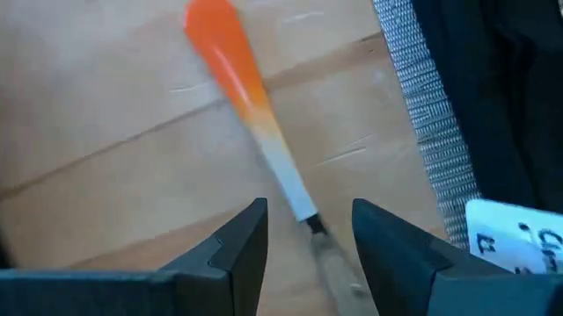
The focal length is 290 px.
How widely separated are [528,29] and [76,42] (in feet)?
0.585

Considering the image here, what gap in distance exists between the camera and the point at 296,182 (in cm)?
12.3

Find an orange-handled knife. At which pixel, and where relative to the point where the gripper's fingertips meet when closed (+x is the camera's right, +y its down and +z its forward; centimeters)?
(251, 123), offset (-2.4, -3.5, 1.2)

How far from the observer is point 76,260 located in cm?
13.7

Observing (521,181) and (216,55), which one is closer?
(521,181)

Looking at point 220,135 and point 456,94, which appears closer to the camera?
point 456,94

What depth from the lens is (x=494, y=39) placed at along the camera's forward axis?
9.3 centimetres

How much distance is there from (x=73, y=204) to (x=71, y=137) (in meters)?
0.032

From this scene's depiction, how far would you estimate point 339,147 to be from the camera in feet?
0.405

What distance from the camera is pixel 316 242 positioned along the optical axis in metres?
0.128

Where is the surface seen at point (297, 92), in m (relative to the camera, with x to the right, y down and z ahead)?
(0.006, -0.029, 0.123)

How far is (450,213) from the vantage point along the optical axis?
0.122 meters

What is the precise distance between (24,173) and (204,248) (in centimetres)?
12.8

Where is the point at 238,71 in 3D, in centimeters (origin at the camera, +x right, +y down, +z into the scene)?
(-1.9, -3.8, 12.1)

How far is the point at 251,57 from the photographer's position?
122mm

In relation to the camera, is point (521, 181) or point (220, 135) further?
point (220, 135)

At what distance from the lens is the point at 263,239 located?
9.1 cm

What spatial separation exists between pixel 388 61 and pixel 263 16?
5.6 centimetres

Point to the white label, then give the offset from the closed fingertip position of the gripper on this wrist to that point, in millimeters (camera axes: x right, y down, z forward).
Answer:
(515,233), offset (71, 6, -11)
